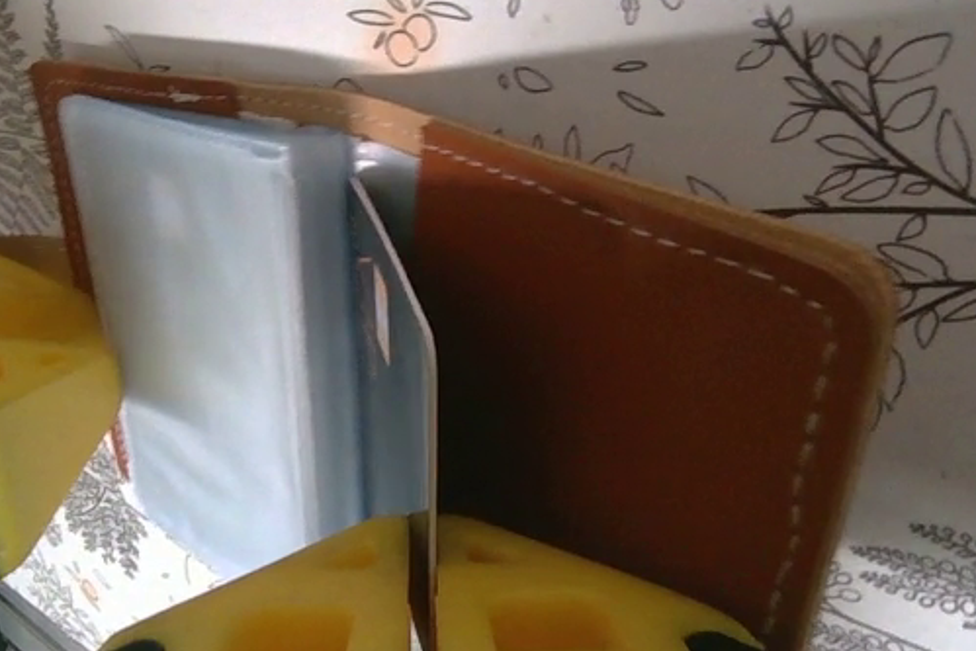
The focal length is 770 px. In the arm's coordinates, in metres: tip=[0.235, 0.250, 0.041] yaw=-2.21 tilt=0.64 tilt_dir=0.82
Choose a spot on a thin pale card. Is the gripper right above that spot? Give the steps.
Thin pale card: at (398, 380)
Spot straight below the gripper: (482, 490)
Gap right in the picture ≈ -0.011 m
Gap up in the picture ≈ 0.015 m
Picture right, in the arm's axes = (cos(yaw), sin(yaw)) = (cos(-2.21), sin(-2.21)) = (-0.597, -0.803)
Picture up, in the arm's axes = (-sin(yaw), cos(yaw)) = (0.803, -0.597)
Move = gap right × picture right + gap up × picture up = -0.011 × (-0.597, -0.803) + 0.015 × (0.803, -0.597) = (0.019, 0.000) m
Target = tip + move = (0.235, 0.250) + (0.019, 0.000) = (0.254, 0.250) m
Length of the move = √(0.019² + 0.000²) = 0.019 m
Lined up (within 0.02 m)? 0.019 < 0.02, so yes
